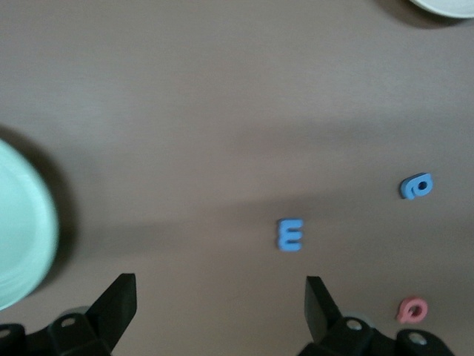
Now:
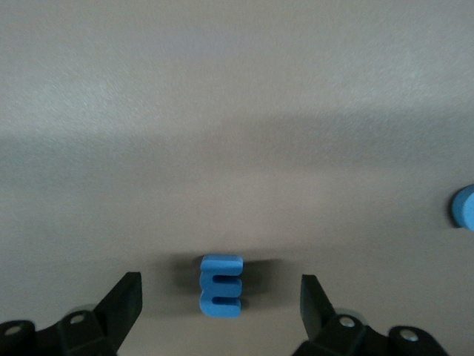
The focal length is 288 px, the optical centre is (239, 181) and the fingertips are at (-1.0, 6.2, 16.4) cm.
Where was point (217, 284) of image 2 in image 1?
[288, 233]
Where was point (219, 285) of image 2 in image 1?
[289, 233]
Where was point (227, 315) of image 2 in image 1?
[293, 249]
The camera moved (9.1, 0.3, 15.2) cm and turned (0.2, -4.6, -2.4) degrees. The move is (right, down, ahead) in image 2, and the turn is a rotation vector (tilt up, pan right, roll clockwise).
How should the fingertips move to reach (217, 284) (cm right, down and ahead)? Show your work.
Match in image 1: (288, 233)
Lens distortion: small
With the camera's turn undone = (288, 233) rotated by (-0.2, 4.6, 2.4) degrees = (310, 237)
Parallax in x = 310 - 217 = 93 px
Pixels from centre = 310 - 239 = 71 px
Depth = (focal length * move right - pixels from centre * move ahead) / parallax = (288 * 9.1 - 71 * 15.2) / 93 = (2620.8 - 1079.2) / 93 = 1541.6 / 93 = 16.6 cm
Right of the camera = (x - centre x) * depth / focal length = (217 - 239) * 16.6 / 288 = -1.3 cm
Down from the camera = (y - centre y) * depth / focal length = (284 - 181) * 16.6 / 288 = 5.9 cm
From the fingertips = (right, down, depth) - fingertips = (-1.3, 5.9, 16.6) - (-1.0, 6.2, 16.4) = (-0.3, -0.3, 0.2) cm
Between the fingers? yes
